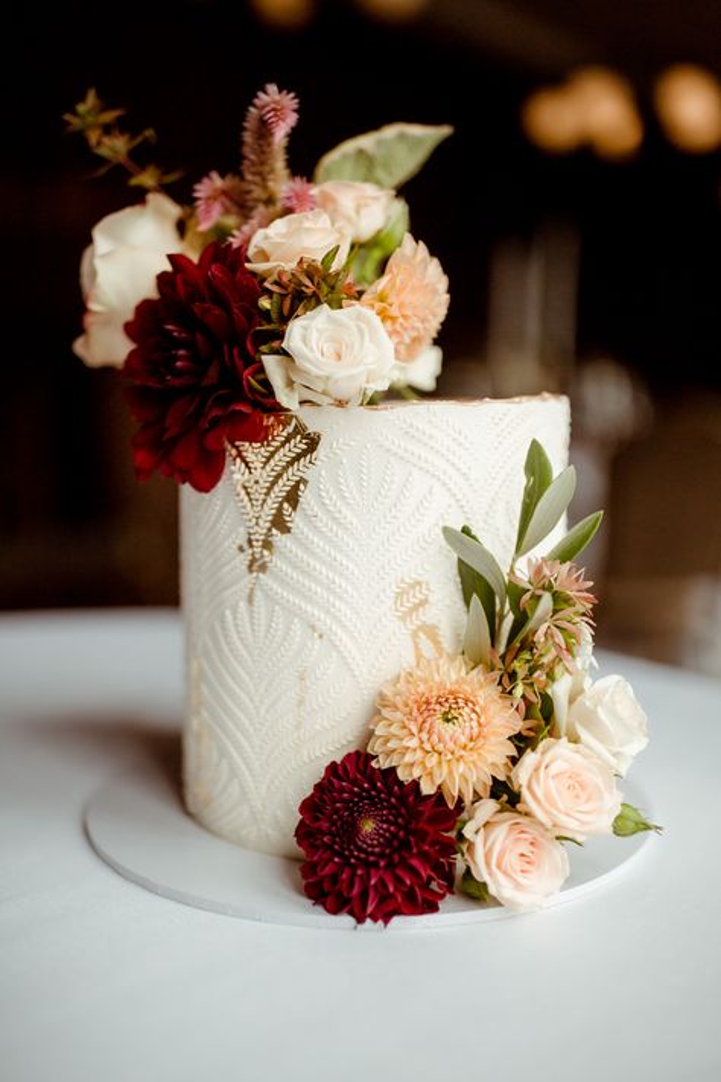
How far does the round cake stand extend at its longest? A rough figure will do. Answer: about 21 cm
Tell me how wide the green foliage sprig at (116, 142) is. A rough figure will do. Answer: about 3 cm
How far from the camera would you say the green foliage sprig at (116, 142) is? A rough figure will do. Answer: about 67 cm
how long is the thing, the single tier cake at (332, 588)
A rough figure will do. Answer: about 19 cm
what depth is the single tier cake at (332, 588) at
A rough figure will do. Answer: about 62 cm
